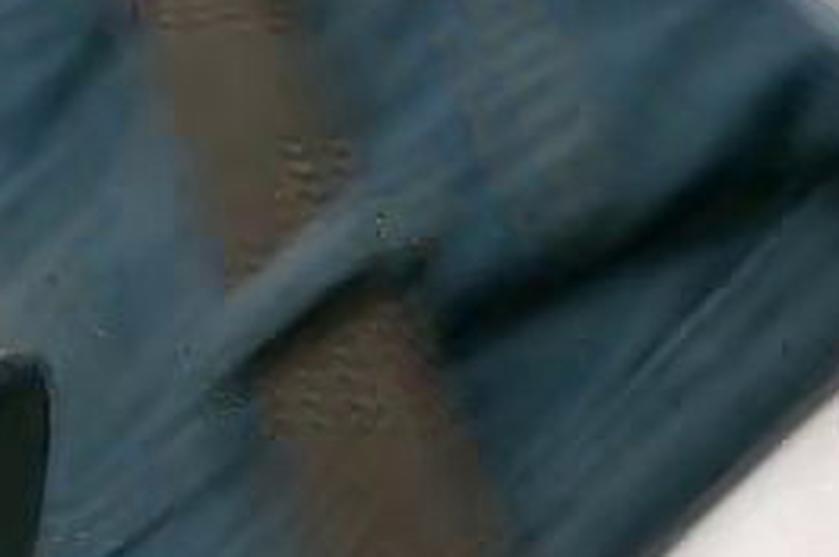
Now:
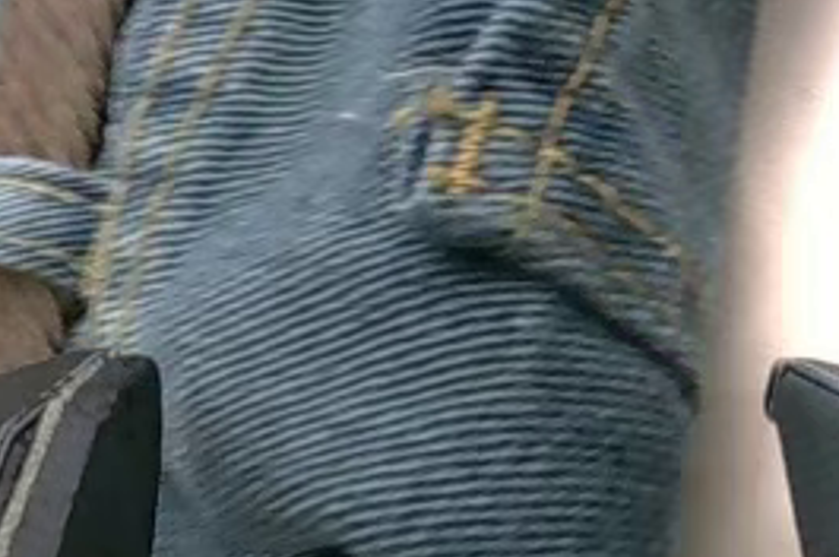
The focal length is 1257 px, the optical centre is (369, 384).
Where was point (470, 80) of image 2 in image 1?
moved
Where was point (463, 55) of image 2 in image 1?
moved
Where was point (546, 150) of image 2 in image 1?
moved
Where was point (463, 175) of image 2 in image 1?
moved
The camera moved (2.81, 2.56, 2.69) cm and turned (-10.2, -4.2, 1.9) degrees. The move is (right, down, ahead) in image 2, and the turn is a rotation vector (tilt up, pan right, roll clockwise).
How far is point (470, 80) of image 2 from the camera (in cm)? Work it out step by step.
Same point in image 1: it moved, so can't triangulate
Estimated depth ≈ 9.1 cm
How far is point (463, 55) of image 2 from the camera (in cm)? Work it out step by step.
Same point in image 1: it moved, so can't triangulate
Estimated depth ≈ 9.5 cm
